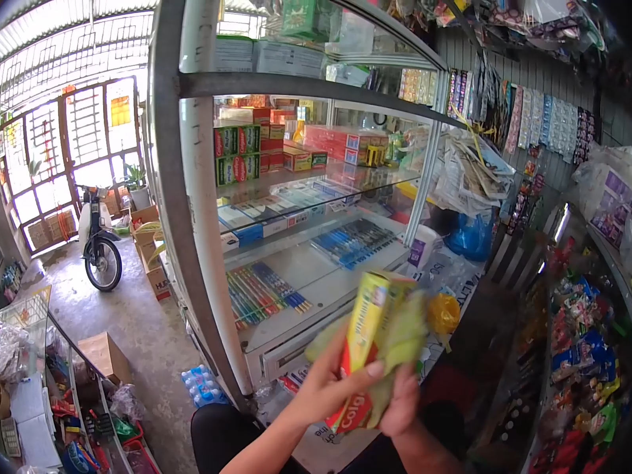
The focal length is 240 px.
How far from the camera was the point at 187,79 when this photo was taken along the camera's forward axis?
0.422ft

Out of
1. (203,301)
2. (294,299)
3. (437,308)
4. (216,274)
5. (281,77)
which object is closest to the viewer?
(281,77)

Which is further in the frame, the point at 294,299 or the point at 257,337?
the point at 294,299

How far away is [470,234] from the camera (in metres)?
0.94

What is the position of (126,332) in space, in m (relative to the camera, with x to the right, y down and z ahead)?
(-1.411, 0.723, 1.307)

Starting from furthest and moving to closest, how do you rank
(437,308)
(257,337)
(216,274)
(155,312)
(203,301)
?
(155,312) > (437,308) > (257,337) > (216,274) > (203,301)

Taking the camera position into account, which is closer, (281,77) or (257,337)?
(281,77)

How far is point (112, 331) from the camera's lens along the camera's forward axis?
1274mm

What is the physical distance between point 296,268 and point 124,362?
1.48 meters

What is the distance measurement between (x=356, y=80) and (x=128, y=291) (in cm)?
226.5

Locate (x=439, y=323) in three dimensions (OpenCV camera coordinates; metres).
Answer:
(0.351, 0.242, 0.593)

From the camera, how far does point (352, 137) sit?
22.38 inches

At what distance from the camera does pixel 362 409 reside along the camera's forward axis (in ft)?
0.79

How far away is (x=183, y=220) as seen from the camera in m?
0.17

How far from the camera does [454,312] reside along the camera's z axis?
59.6cm

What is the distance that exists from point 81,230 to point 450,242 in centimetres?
292.5

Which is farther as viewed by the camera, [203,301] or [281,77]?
[203,301]

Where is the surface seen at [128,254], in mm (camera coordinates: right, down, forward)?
(-2029, 192, 2071)

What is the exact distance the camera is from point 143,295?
1.68 meters

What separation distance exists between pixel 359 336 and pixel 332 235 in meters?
0.44

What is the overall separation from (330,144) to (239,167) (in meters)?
0.31

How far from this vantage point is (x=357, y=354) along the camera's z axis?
9.11 inches

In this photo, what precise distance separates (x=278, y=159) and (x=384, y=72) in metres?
2.40
